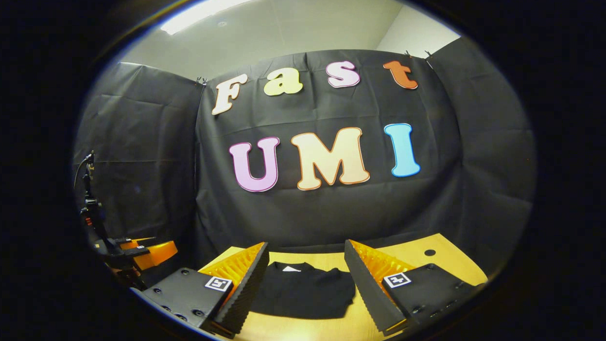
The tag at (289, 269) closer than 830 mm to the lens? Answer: Yes.
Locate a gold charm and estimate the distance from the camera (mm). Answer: Not in view.
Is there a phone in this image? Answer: No.
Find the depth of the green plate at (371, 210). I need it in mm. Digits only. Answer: Green plate not visible.
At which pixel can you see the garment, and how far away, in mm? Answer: (305, 291), 342 mm
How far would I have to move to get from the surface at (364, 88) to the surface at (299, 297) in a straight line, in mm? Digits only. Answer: 1093
